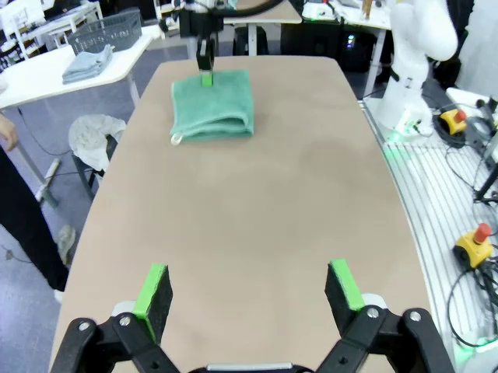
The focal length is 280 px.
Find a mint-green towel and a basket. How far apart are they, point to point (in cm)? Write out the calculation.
Mint-green towel: pixel (216, 112), depth ≈ 57.8 cm
Basket: pixel (120, 30), depth ≈ 94.1 cm
Offset across the image ≈ 67.0 cm
Depth offset = 94.1 − 57.8 = 36.3 cm
Total distance = √(offset across the image² + depth offset²) = √(67.0² + 36.3²) = 76.2 cm
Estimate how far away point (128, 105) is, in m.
2.308
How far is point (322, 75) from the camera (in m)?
0.780
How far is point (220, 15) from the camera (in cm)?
48.8
